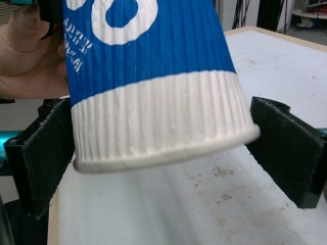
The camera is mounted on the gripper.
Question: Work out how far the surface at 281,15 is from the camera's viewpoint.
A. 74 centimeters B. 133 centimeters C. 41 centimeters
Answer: B.

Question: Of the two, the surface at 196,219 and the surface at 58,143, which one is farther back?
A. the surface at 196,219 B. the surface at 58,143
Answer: A.

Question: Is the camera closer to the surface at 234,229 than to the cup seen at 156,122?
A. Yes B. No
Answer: B.

